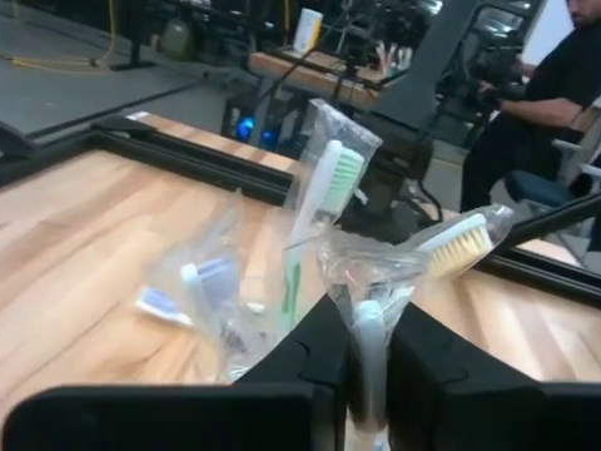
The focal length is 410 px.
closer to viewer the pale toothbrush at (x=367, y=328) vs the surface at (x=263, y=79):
the pale toothbrush at (x=367, y=328)
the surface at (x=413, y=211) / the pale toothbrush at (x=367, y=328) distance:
47.5 cm
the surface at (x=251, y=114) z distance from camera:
226.2 cm
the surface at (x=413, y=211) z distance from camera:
53.2 cm
